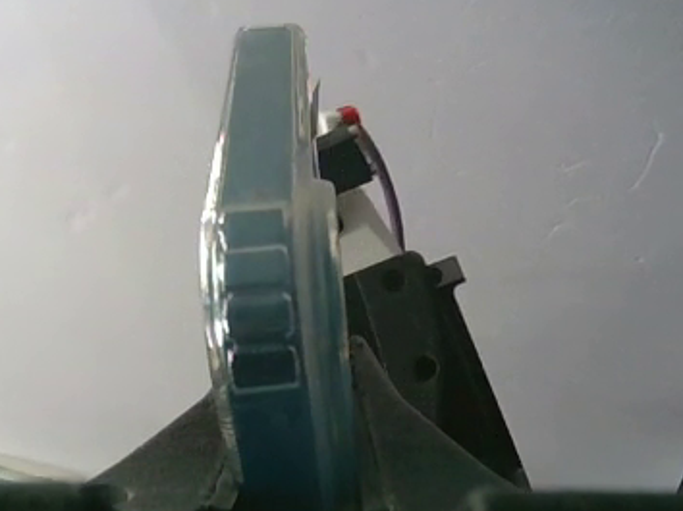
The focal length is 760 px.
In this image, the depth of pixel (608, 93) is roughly twenty-seven inches.
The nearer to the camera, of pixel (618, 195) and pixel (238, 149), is pixel (238, 149).
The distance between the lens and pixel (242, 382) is three inches.
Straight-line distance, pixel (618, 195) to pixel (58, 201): twenty-four inches.
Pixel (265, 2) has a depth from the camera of twenty-nine inches.
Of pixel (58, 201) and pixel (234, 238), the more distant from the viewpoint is pixel (58, 201).
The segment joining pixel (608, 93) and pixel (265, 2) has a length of thirteen inches.
